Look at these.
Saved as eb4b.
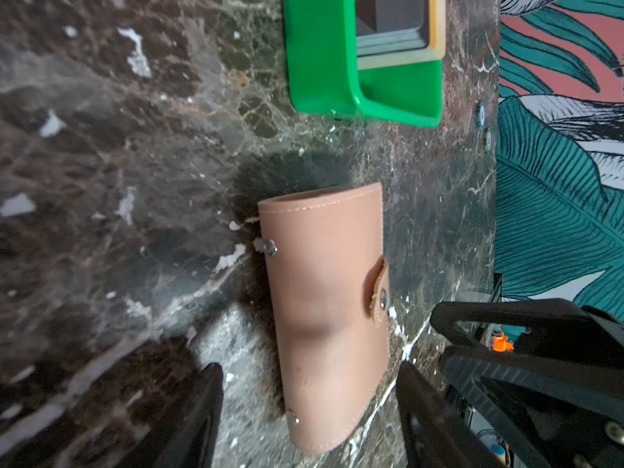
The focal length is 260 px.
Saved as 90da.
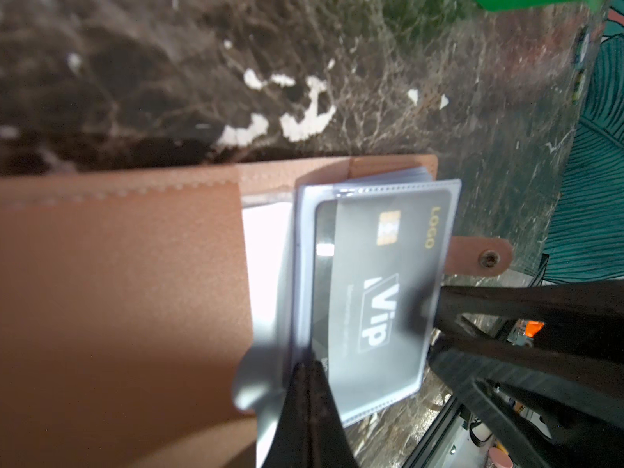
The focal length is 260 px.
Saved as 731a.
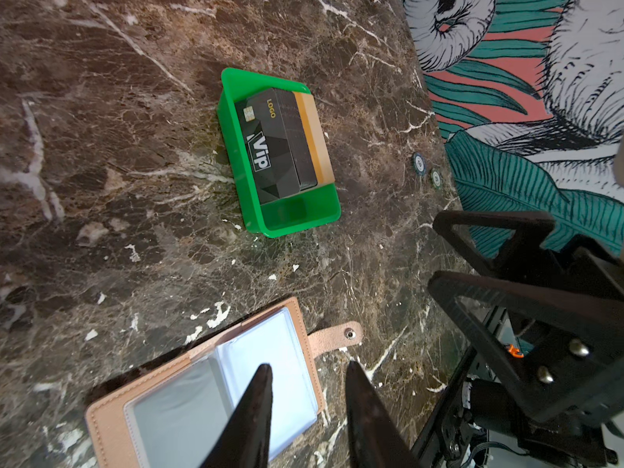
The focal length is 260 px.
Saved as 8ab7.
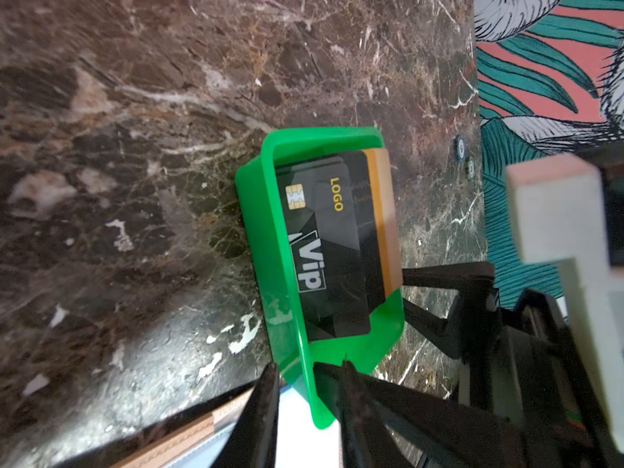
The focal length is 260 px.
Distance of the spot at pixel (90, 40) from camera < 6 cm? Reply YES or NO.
NO
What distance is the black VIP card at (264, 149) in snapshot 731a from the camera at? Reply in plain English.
It's roughly 23 cm from the lens.
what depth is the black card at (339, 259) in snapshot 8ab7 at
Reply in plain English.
Its depth is about 14 cm.
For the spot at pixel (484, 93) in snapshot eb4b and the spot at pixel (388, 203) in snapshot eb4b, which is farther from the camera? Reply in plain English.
I think the spot at pixel (484, 93) in snapshot eb4b.
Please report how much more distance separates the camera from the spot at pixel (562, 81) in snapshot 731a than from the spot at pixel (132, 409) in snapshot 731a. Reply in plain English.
That's about 31 cm.
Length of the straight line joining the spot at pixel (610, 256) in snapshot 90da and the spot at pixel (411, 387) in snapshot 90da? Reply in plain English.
They're about 61 cm apart.
